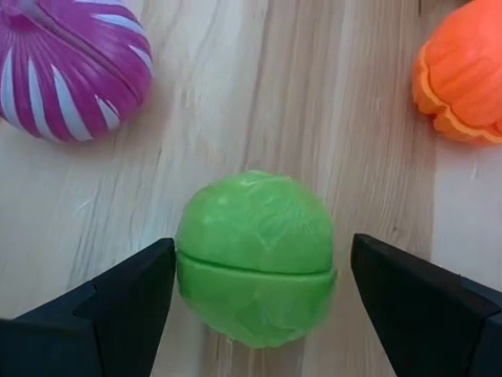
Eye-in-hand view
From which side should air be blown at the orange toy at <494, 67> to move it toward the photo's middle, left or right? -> right
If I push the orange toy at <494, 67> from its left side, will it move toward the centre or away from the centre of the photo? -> away from the centre
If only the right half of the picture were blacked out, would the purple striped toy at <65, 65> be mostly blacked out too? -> no
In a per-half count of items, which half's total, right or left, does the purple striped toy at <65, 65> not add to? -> right
